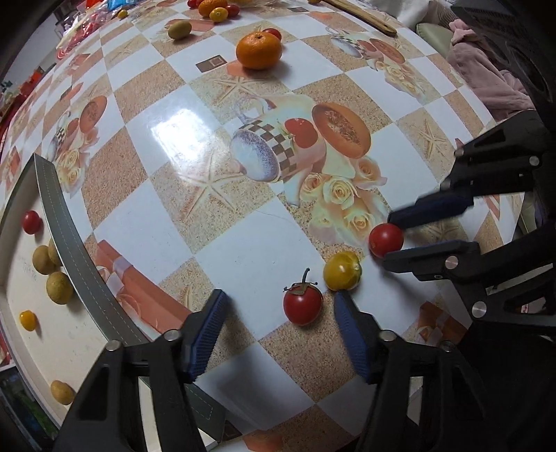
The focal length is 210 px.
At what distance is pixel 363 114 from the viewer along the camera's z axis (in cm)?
14.6

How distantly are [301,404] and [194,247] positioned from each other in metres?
0.131

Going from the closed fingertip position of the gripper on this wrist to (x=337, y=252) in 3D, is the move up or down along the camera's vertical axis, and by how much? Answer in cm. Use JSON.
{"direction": "up", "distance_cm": 2.6}

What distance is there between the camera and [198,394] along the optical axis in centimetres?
10.7

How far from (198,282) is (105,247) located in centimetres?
8.1

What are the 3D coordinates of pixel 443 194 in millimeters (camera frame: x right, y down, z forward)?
(94, -25, 96)

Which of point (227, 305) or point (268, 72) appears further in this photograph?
point (268, 72)

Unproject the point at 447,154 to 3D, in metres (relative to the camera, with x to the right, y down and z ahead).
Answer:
(0.165, -0.081, 0.152)

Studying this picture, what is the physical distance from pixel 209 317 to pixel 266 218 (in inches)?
2.69

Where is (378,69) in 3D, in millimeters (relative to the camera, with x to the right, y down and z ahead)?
(104, -177, 157)

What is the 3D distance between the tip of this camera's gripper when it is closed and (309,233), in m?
0.041

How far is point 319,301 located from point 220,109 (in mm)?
149

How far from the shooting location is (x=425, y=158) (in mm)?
148

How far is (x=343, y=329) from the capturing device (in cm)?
9.9

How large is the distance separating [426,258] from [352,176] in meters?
0.075

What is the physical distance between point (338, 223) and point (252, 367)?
0.110 meters

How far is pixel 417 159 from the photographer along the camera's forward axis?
147mm

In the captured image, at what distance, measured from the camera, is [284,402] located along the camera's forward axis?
0.386ft

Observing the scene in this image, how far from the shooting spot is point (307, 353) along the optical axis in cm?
12.4

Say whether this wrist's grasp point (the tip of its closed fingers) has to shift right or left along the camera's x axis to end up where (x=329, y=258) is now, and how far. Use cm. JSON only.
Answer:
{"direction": "right", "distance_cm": 2.8}

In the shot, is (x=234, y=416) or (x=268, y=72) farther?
(x=268, y=72)

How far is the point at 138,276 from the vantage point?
0.120 m

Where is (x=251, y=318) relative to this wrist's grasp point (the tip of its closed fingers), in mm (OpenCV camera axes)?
(-17, 15, -7)

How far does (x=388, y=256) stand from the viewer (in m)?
0.115
